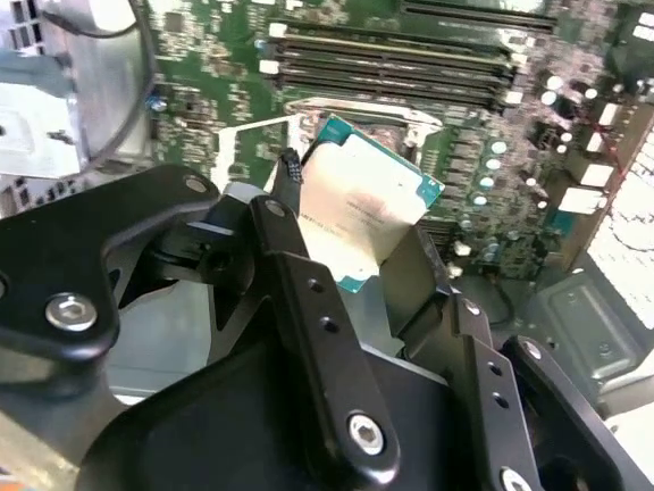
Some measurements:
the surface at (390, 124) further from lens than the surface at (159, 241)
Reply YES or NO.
YES
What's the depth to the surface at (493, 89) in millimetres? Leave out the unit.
282
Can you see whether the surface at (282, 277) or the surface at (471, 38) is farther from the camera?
surface at (471, 38)
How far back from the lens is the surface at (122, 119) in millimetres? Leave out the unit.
314
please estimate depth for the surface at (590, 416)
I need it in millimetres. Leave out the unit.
102
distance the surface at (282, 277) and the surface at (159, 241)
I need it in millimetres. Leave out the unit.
33
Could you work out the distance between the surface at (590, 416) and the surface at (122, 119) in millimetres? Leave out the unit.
321
